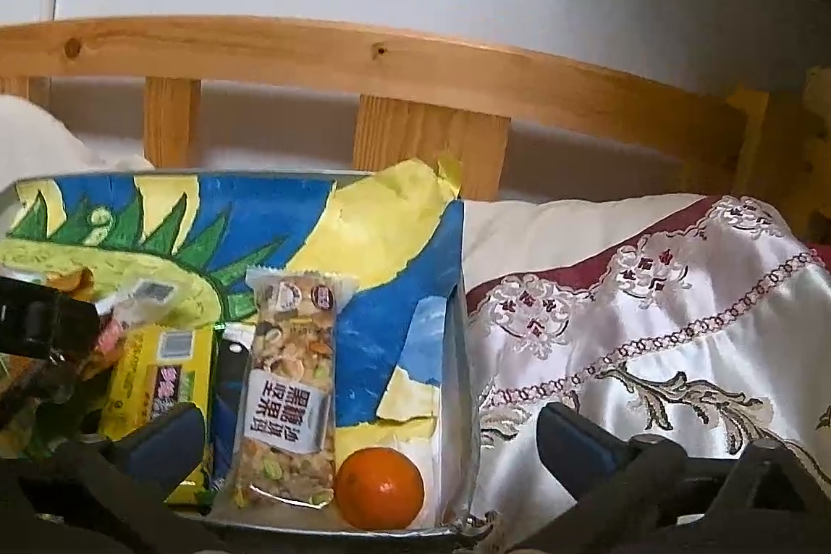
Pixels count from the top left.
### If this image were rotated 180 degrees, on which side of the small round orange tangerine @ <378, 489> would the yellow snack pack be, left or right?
right

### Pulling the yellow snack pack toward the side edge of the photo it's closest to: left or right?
left

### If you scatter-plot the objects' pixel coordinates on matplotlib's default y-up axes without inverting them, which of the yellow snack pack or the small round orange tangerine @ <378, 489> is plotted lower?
the yellow snack pack

